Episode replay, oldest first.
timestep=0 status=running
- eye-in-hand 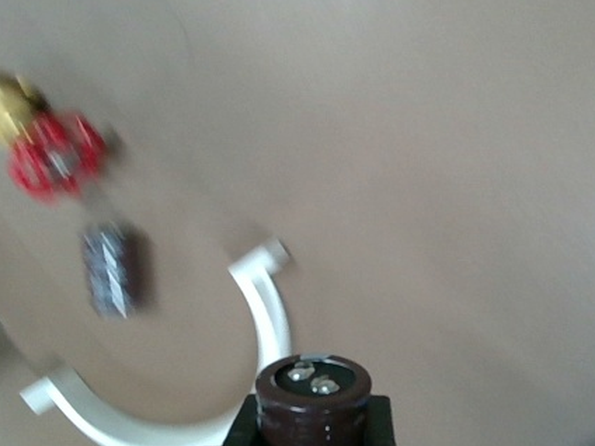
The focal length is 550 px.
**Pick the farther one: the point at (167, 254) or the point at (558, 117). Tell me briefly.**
The point at (167, 254), I'd say.

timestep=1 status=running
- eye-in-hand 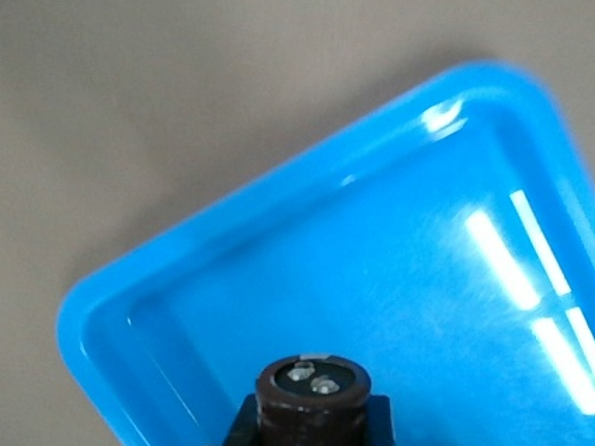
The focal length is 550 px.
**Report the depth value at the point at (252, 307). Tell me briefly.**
286 millimetres, roughly.

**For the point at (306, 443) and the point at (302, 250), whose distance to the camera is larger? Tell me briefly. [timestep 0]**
The point at (302, 250) sits farther back.

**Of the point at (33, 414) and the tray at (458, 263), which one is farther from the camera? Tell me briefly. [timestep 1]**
The point at (33, 414) is the more distant one.

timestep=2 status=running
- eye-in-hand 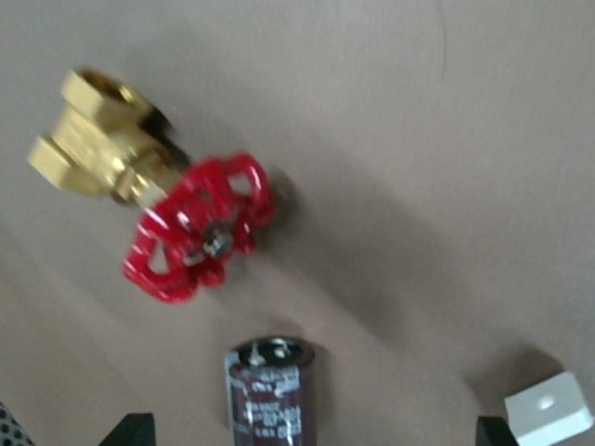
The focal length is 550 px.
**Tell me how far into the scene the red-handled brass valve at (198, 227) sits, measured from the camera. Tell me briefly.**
Roughly 152 millimetres.

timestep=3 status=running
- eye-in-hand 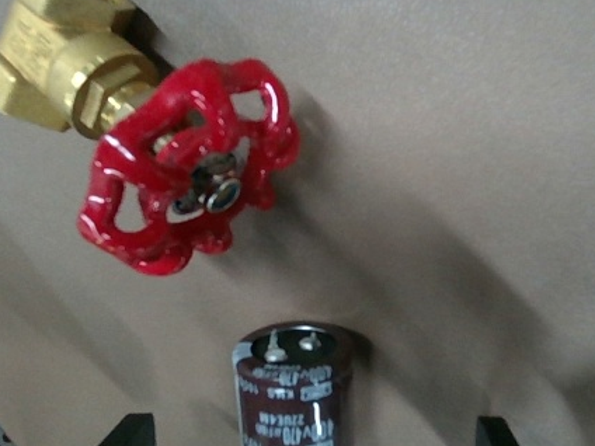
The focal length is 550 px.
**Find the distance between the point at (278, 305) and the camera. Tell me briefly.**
152 millimetres from the camera.

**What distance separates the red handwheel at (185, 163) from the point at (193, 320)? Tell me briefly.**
About 71 millimetres.

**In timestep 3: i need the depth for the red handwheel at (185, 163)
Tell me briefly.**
Roughly 102 millimetres.

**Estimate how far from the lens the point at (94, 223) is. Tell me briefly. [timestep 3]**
Somewhere near 104 millimetres.

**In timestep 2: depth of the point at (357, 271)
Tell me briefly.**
188 millimetres from the camera.

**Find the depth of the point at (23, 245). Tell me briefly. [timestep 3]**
170 millimetres from the camera.

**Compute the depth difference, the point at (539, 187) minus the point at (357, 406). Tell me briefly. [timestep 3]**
My estimate is -29 millimetres.

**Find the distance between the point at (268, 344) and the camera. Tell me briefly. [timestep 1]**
Somewhere near 289 millimetres.

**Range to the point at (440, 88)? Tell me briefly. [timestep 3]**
125 millimetres.

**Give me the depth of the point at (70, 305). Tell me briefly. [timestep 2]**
I'd say 214 millimetres.

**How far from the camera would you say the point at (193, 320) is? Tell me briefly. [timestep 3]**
Approximately 161 millimetres.

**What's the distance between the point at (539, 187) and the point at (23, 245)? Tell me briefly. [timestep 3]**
About 147 millimetres apart.

